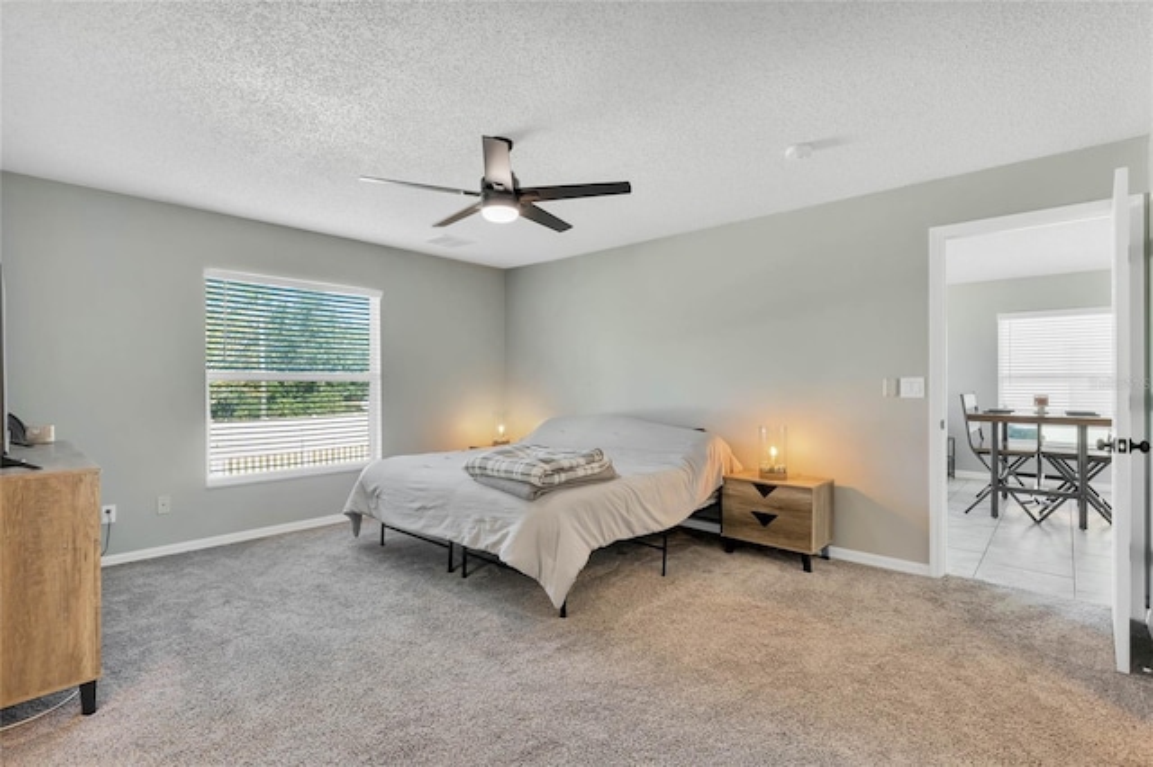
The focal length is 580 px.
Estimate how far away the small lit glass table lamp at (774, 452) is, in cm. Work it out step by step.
Edge pixels: (773, 426), (773, 478)
True size ≈ 36.8 cm
Apparent size = 478 - 426 = 52 px
Depth = focal length × true size / apparent size = 580 × 36.8 / 52 = 410.5 cm
